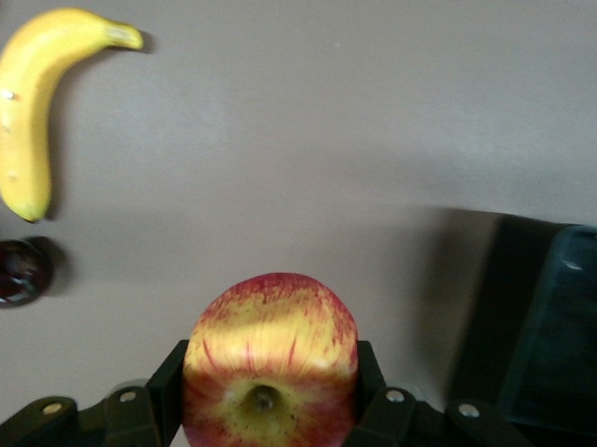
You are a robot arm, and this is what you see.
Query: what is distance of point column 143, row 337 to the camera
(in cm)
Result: About 38.3 cm.
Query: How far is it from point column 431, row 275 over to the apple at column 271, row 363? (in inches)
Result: My estimate is 11.6 in.
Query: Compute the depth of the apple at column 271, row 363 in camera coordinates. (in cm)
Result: 12.0 cm from the camera.
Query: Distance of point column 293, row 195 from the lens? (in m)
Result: About 0.358 m from the camera.
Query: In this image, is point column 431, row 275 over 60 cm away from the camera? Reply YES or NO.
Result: NO.
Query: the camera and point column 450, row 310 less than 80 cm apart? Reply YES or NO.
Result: YES.
